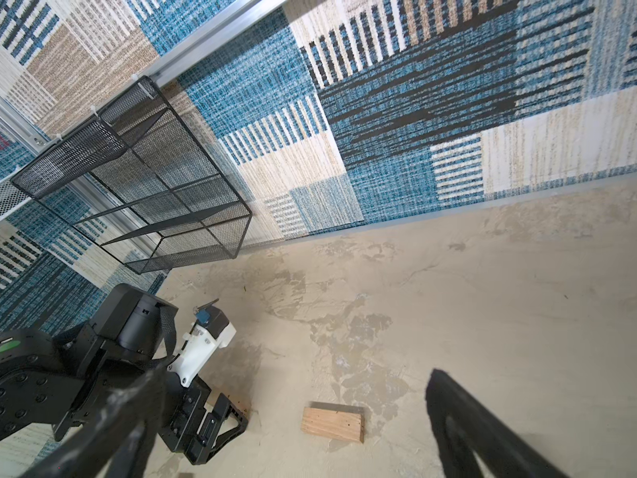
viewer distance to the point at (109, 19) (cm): 38.2
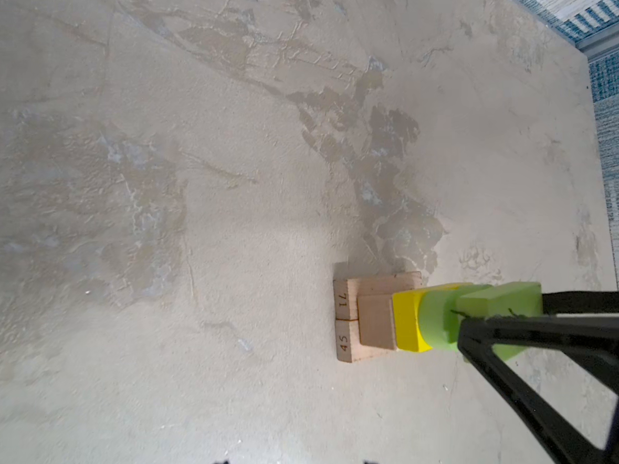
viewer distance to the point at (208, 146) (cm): 19.8
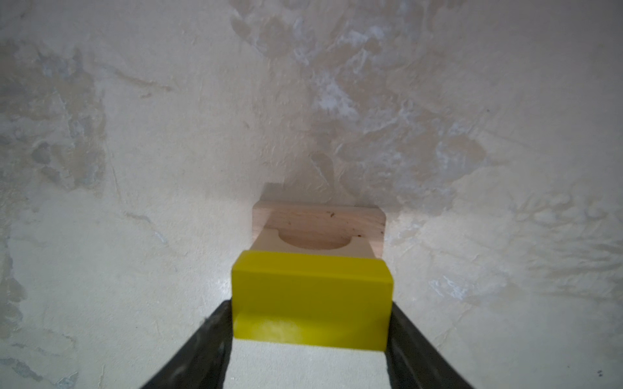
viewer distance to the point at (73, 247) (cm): 15.4
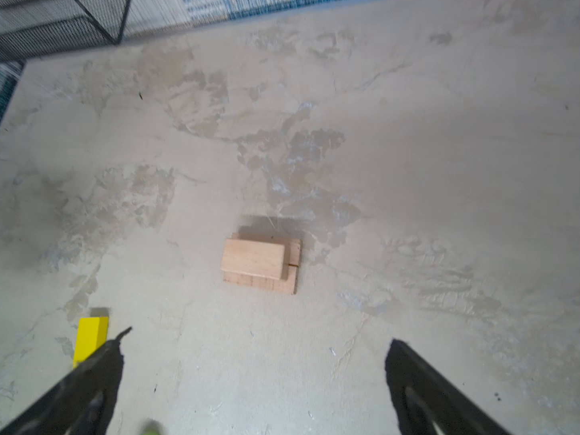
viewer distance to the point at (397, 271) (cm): 26.9
